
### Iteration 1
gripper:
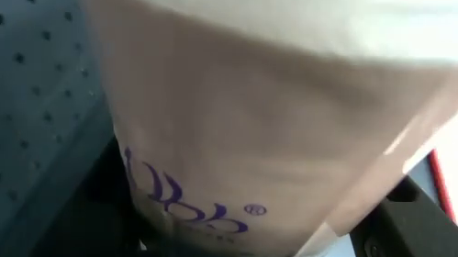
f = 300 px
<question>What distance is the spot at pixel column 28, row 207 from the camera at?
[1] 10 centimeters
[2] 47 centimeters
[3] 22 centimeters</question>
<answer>[3] 22 centimeters</answer>
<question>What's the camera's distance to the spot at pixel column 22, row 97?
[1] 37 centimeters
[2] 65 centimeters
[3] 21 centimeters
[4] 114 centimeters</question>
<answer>[3] 21 centimeters</answer>
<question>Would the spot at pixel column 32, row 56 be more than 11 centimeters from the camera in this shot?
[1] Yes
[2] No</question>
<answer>[1] Yes</answer>

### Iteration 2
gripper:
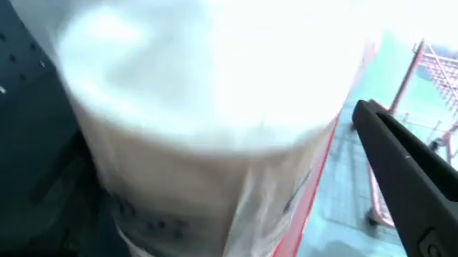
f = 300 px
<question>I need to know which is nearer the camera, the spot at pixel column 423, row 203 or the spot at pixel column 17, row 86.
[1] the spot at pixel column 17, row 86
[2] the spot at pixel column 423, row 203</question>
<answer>[2] the spot at pixel column 423, row 203</answer>
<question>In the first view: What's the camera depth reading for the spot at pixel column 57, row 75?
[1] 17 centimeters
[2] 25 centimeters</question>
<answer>[2] 25 centimeters</answer>
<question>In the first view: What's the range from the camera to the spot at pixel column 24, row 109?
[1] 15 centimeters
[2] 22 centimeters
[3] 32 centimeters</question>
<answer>[2] 22 centimeters</answer>
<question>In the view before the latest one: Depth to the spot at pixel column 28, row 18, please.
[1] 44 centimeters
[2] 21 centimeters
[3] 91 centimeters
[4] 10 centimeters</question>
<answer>[2] 21 centimeters</answer>
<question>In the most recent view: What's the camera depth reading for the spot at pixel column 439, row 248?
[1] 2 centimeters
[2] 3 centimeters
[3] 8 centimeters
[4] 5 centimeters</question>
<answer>[3] 8 centimeters</answer>
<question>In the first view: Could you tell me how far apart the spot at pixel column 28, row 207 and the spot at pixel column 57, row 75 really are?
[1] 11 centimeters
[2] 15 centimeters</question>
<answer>[1] 11 centimeters</answer>
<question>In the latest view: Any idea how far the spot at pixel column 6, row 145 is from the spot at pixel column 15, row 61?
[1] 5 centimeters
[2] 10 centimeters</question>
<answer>[2] 10 centimeters</answer>
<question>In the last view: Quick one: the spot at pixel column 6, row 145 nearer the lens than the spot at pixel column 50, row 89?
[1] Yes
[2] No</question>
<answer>[1] Yes</answer>
